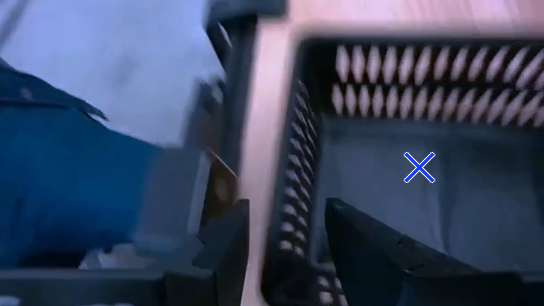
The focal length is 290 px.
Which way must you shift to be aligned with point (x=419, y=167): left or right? right
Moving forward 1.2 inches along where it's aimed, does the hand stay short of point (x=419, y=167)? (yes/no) yes
